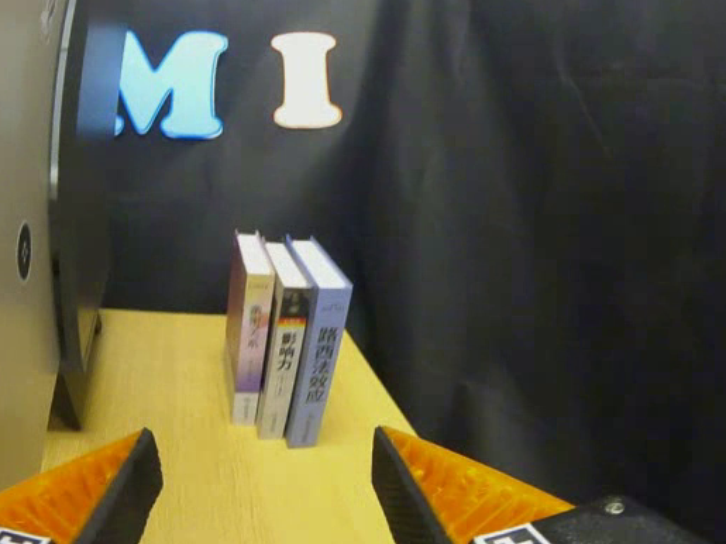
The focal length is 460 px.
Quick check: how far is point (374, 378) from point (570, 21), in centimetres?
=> 85
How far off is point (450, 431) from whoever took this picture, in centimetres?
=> 95
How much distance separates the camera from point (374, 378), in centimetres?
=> 71
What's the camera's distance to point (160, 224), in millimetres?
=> 847
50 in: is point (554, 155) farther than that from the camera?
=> No.
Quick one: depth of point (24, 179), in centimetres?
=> 24
